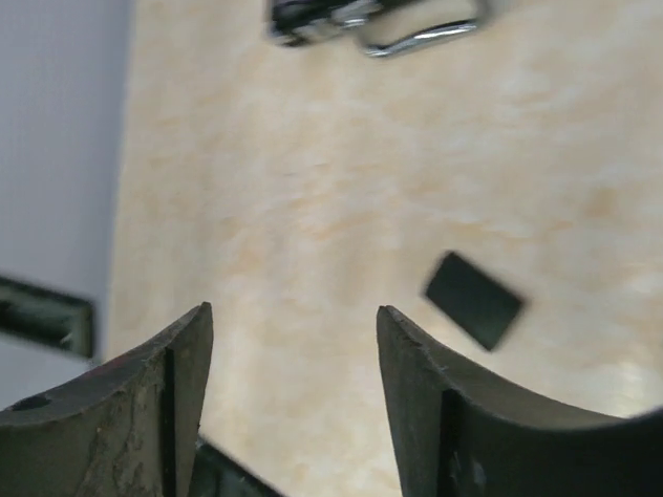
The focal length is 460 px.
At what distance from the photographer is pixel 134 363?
9.2cm

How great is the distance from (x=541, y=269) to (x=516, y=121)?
94mm

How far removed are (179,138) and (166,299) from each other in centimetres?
21.1

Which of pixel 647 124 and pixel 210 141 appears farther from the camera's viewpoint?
pixel 210 141

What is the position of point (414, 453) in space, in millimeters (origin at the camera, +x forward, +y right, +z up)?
(100, 18, -45)

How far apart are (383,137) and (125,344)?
20.46 inches

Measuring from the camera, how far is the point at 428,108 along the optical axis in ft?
1.094

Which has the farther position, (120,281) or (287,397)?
(120,281)

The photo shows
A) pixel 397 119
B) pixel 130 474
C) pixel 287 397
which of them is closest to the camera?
pixel 130 474

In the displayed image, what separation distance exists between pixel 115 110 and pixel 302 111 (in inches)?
19.01

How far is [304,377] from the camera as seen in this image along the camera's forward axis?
40.6cm

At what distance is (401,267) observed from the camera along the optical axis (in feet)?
1.126

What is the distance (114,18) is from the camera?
0.736m

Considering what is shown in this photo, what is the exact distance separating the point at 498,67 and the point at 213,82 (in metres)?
0.350

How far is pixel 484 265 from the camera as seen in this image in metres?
0.300

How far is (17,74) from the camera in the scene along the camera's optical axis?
0.641 m

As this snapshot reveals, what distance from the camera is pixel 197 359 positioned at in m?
0.121

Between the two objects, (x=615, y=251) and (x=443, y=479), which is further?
(x=615, y=251)

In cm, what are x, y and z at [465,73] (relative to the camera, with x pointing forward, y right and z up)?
(31.6, 9.1, 12.0)

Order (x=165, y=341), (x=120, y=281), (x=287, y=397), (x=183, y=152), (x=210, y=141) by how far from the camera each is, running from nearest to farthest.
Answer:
1. (x=165, y=341)
2. (x=287, y=397)
3. (x=210, y=141)
4. (x=183, y=152)
5. (x=120, y=281)

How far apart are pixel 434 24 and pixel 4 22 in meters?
0.641

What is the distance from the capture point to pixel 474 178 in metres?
0.308

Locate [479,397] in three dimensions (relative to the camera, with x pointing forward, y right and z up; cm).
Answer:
(7.7, 2.5, -2.5)
